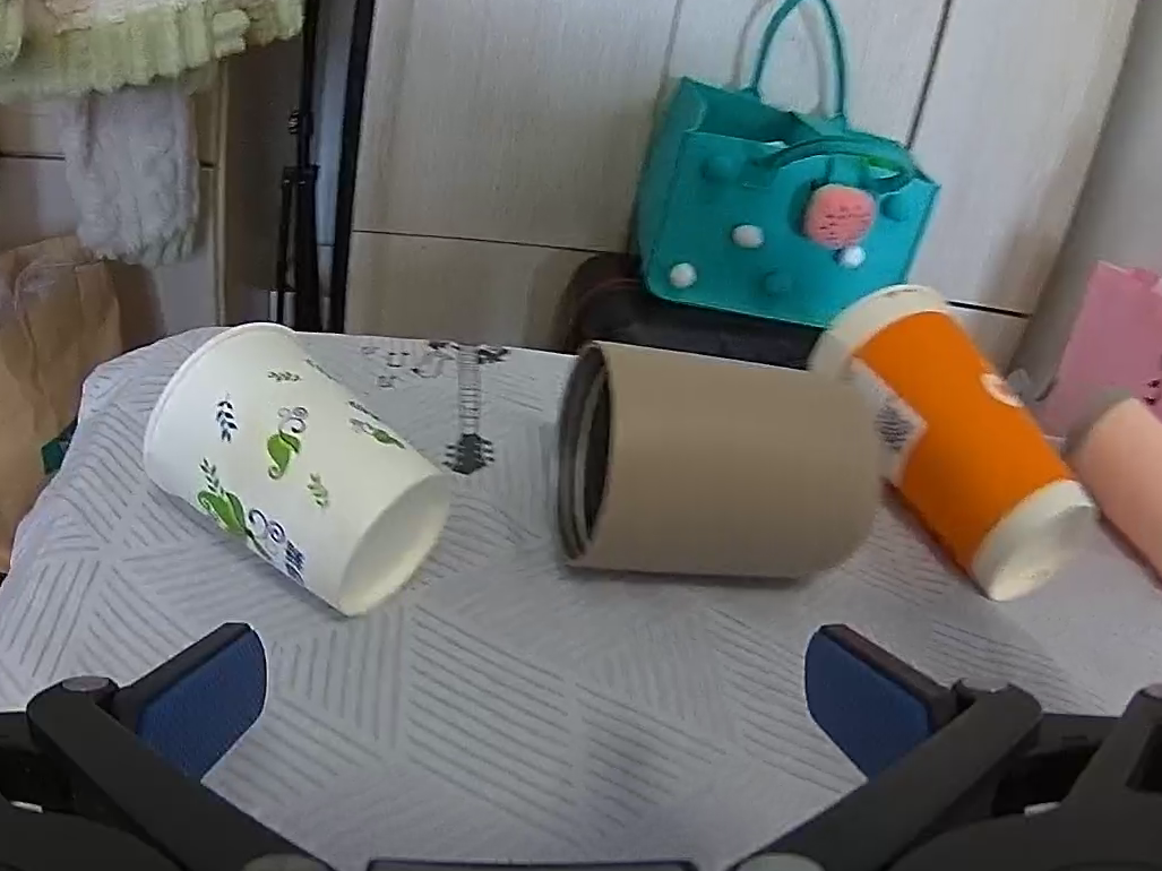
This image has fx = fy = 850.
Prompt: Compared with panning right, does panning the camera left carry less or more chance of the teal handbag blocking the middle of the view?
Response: Less

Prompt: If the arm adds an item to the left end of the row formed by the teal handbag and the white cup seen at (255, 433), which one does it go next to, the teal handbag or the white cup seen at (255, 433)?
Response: The white cup

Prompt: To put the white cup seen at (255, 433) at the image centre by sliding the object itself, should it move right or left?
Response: Right

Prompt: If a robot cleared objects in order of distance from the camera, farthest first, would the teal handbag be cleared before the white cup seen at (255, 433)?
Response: Yes

